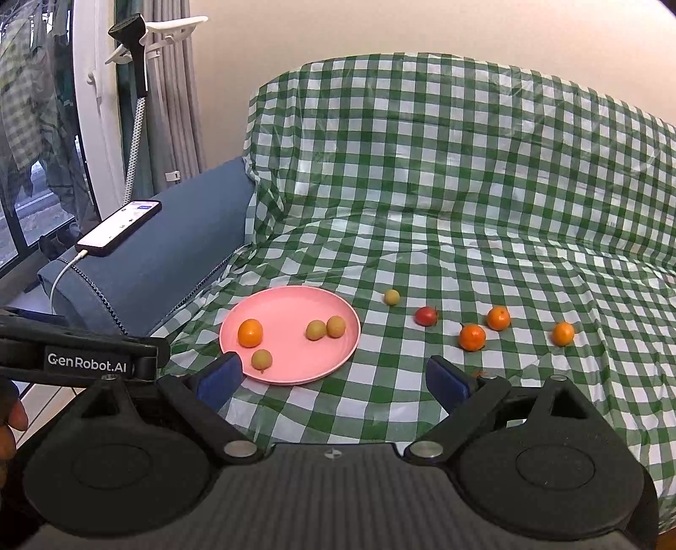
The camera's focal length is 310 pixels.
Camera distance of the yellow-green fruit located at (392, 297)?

approx. 52.9 cm

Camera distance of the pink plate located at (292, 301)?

approx. 51.9 cm

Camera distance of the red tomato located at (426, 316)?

approx. 47.6 cm

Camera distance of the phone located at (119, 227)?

approx. 39.8 cm

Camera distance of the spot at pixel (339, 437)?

approx. 32.6 cm

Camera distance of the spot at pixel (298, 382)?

approx. 36.9 cm

